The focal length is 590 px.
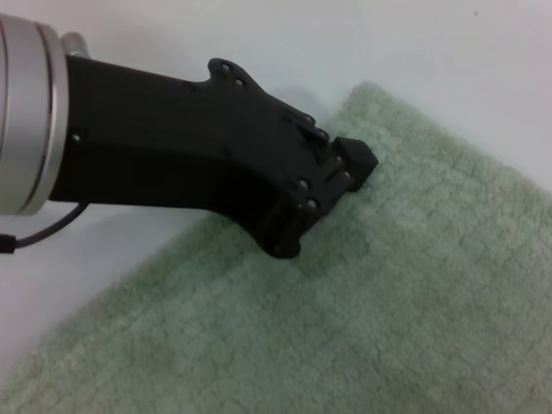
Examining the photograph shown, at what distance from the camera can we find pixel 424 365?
8.54 inches

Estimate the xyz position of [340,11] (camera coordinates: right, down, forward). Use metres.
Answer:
(0.037, -0.113, 0.343)

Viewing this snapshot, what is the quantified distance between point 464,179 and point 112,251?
15.8cm

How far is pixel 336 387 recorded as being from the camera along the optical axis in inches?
8.50

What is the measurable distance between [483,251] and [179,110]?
0.441 feet

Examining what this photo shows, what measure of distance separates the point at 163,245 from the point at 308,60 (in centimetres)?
13.2

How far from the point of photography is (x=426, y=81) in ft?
0.995

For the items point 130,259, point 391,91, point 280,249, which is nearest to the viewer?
point 280,249

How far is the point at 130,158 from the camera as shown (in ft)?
0.589

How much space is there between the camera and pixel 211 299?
241mm

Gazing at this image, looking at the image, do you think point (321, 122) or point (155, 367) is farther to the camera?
point (321, 122)

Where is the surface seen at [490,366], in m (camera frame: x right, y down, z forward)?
(0.078, 0.058, 0.215)

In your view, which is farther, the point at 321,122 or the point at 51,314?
the point at 321,122

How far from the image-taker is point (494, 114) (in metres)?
0.285

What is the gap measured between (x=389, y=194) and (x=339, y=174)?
0.037 m

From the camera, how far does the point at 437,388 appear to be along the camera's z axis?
212 millimetres

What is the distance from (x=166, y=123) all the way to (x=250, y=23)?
6.89 inches

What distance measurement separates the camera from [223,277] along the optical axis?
24.6cm

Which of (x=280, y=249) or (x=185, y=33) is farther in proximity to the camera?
(x=185, y=33)

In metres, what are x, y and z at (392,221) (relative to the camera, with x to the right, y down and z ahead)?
(0.050, 0.006, 0.254)

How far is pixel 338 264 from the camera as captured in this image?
0.244 m

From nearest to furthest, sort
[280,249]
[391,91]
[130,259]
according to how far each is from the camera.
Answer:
[280,249] → [130,259] → [391,91]

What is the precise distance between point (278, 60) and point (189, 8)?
74 millimetres
